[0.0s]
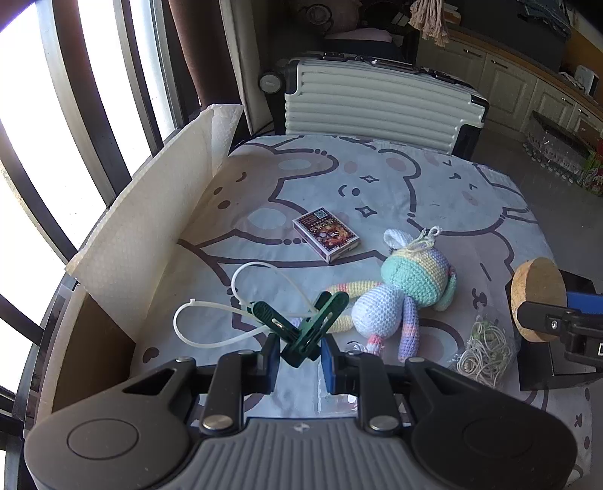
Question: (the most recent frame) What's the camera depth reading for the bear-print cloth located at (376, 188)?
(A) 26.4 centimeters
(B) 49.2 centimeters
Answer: B

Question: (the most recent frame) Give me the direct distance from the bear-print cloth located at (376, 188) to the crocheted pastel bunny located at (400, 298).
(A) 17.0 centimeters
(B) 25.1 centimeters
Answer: B

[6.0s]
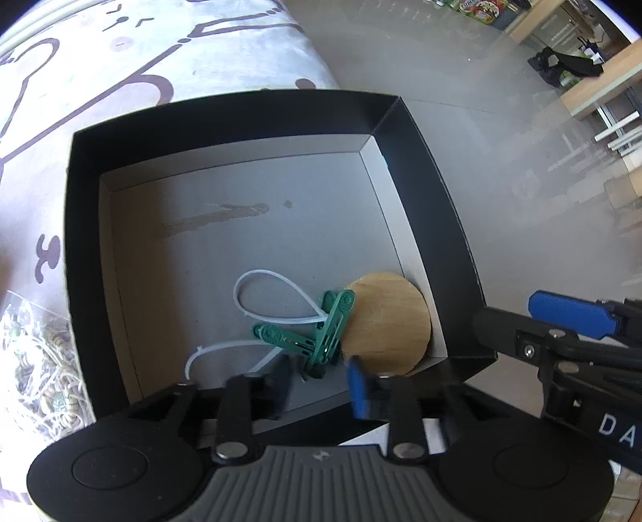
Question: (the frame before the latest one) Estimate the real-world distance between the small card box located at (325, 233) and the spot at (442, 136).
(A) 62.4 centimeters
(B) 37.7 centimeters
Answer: A

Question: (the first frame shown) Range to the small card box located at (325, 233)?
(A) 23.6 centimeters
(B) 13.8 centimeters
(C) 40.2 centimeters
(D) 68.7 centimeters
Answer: C

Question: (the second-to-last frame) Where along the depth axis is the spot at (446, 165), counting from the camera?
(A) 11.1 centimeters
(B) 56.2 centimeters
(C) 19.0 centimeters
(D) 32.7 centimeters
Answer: B

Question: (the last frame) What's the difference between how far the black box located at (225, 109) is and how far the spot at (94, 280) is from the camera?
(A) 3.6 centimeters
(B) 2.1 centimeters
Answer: B

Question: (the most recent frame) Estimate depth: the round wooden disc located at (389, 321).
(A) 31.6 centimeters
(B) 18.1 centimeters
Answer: B

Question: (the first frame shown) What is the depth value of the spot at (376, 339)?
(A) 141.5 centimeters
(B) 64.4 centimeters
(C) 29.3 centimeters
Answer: C

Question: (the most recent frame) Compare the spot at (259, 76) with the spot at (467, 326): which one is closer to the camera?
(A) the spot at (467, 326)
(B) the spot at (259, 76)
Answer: A

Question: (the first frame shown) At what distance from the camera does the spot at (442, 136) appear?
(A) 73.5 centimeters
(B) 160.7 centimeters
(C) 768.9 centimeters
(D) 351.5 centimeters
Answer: A

